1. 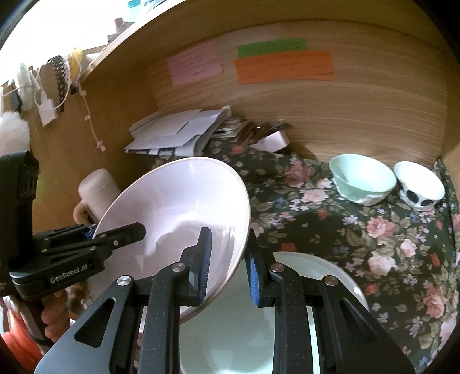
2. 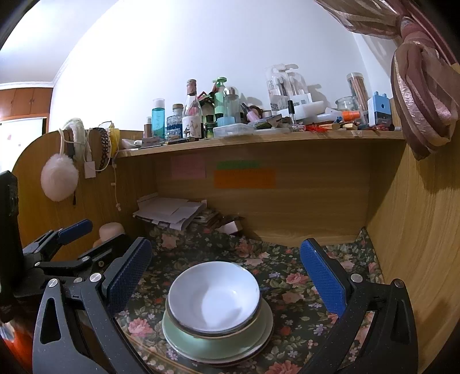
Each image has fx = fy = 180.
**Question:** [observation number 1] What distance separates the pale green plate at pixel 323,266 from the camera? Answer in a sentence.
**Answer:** It's roughly 16.4 cm from the lens.

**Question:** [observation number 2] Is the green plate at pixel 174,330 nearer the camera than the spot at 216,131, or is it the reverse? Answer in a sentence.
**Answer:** It looks like the green plate at pixel 174,330 is nearer.

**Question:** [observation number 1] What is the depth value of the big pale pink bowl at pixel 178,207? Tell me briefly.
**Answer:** Somewhere near 18.7 cm.

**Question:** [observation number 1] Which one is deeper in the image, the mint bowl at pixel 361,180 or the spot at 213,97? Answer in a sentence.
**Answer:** I'd go with the spot at 213,97.

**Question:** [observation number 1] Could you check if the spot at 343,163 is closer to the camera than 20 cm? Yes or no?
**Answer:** No

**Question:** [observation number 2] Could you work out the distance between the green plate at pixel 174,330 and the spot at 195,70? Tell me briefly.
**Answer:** Roughly 77.4 cm in a straight line.

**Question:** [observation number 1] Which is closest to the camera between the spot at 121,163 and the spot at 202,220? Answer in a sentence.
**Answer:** The spot at 202,220 is the nearer one.

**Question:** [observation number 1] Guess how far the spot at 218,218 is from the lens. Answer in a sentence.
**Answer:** The depth is 15.7 cm.

